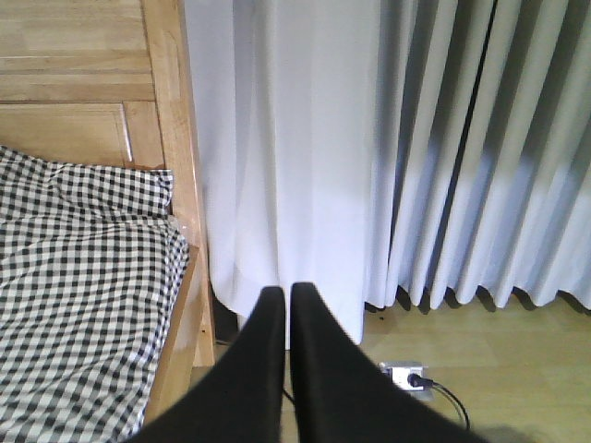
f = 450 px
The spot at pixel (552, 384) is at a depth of 124.8 centimetres.
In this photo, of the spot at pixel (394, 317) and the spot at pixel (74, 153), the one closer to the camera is the spot at pixel (74, 153).
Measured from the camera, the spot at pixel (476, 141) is 116.4 centimetres away.
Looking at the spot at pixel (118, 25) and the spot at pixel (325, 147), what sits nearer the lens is the spot at pixel (118, 25).
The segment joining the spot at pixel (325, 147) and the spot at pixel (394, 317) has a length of 68.1 centimetres.
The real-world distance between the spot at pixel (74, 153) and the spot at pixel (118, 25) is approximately 28.5 centimetres.
